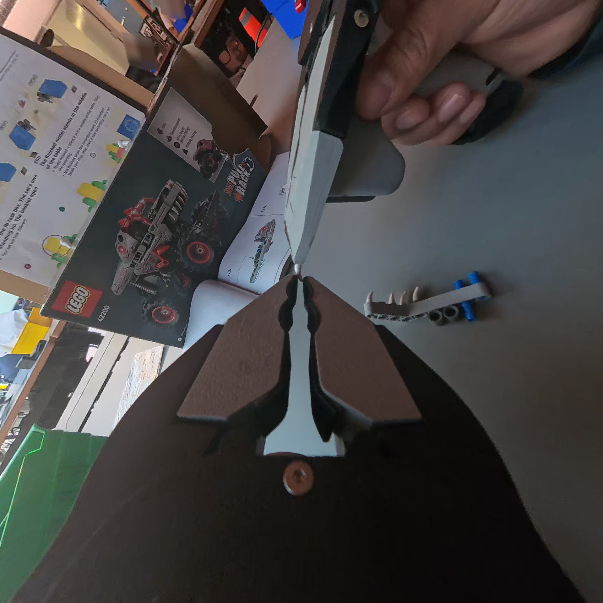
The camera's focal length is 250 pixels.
Seen from the camera, the surface at (71, 29) lies at a depth of 163.4 inches.
Measured from the camera, the closer of the surface at (567, 122) and the surface at (405, 81) is the surface at (405, 81).
The surface at (213, 252) is more remote from the camera than the toothed grey beam assembly near (424, 301) by 6.8 inches.
From the viewpoint of this photo, the surface at (90, 178) is 13.9 inches away.
From the surface at (71, 29) to the toothed grey beam assembly near (424, 301) it is 280.5 inches.
